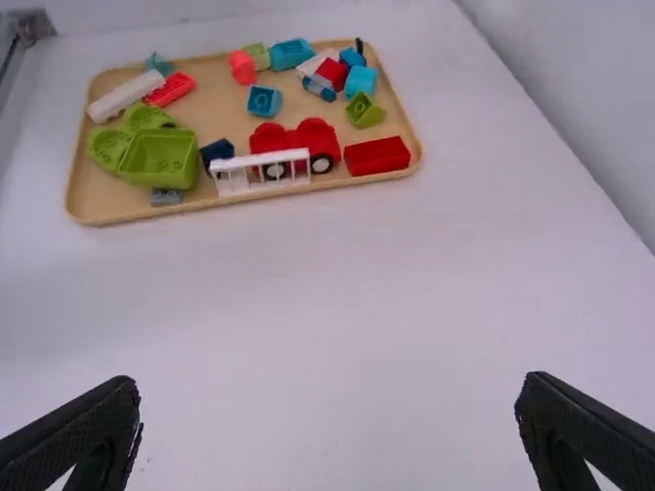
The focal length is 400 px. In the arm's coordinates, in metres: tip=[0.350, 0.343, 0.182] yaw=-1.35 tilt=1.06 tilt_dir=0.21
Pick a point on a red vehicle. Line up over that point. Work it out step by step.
Red vehicle: at (314, 135)
Where the gripper would land: (330, 482)
Offset right in the picture: about -0.015 m
Offset up in the picture: about 0.320 m
Picture right, in the arm's axes = (cos(yaw), sin(yaw)) = (cos(-1.35), sin(-1.35)) = (0.219, -0.976)
Picture up, in the arm's axes = (-sin(yaw), cos(yaw)) = (0.976, 0.219)
Move = offset right * picture right + offset up * picture up = -0.015 * (0.219, -0.976) + 0.320 * (0.976, 0.219) = (0.309, 0.085) m
Goal = tip + move = (0.350, 0.343) + (0.309, 0.085) = (0.659, 0.428) m
Distance to move = sqrt(0.309^2 + 0.085^2) = 0.320 m
Lined up already (within 0.02 m)? 0.320 >= 0.02, so no
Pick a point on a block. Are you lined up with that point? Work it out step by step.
Block: at (264, 99)
Where the gripper would land: (330, 482)
Offset right in the picture: about -0.077 m
Offset up in the picture: about 0.396 m
Picture right, in the arm's axes = (cos(yaw), sin(yaw)) = (cos(-1.35), sin(-1.35)) = (0.219, -0.976)
Picture up, in the arm's axes = (-sin(yaw), cos(yaw)) = (0.976, 0.219)
Move = offset right * picture right + offset up * picture up = -0.077 * (0.219, -0.976) + 0.396 * (0.976, 0.219) = (0.370, 0.162) m
Goal = tip + move = (0.350, 0.343) + (0.370, 0.162) = (0.720, 0.505) m
Distance to move = sqrt(0.370^2 + 0.162^2) = 0.404 m
Lined up (within 0.02 m)? 0.404 >= 0.02, so no
